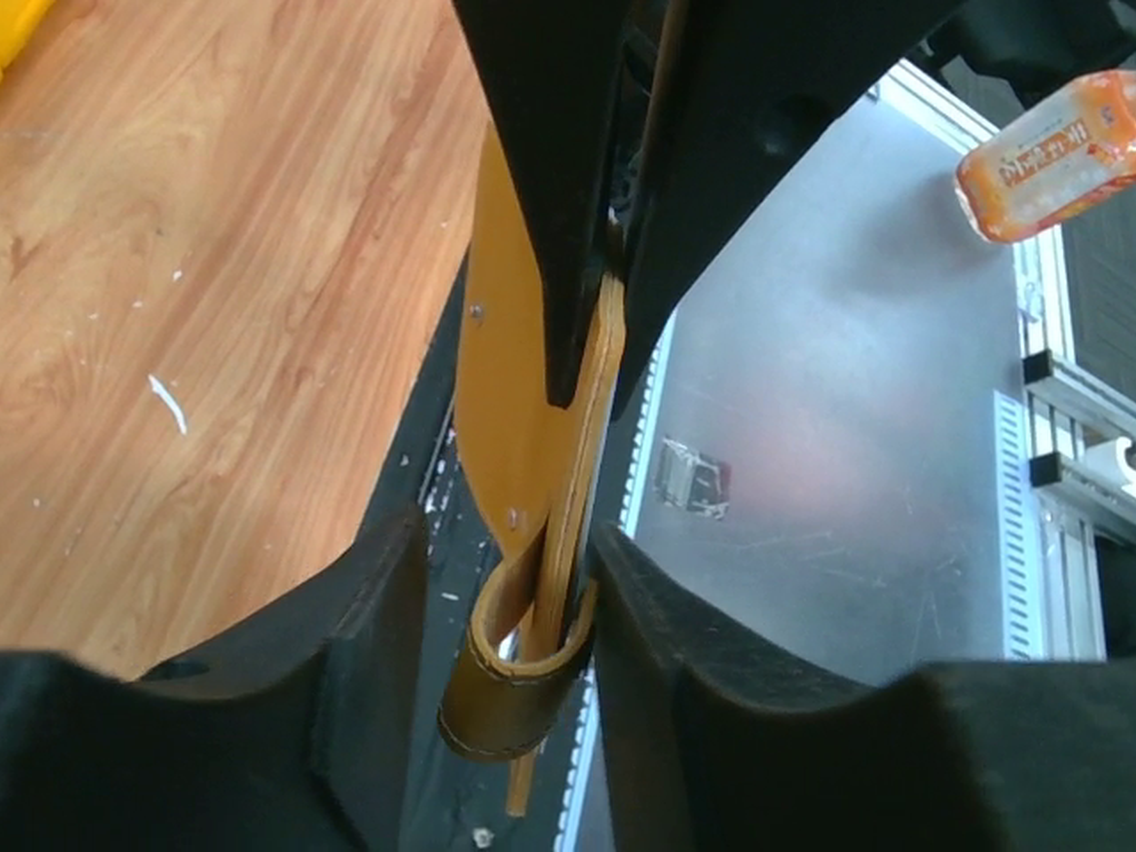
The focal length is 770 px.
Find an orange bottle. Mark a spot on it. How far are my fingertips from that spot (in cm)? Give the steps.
Where the fingertips would meet: pixel (503, 529), depth ≈ 14.9 cm
Orange bottle: pixel (1092, 137), depth ≈ 65.0 cm
Ahead = object depth - fingertip depth = 65.0 - 14.9 = 50.1 cm
Right of the fingertips ≈ 50.3 cm
Down from the fingertips ≈ -27.3 cm
Straight-line distance = sqrt(ahead^2 + right^2 + down^2) = sqrt(50.1^2 + 50.3^2 + (-27.3)^2) = 76.1 cm
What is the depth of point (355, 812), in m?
0.086
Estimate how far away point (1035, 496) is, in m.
0.662
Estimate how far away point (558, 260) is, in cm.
11.1
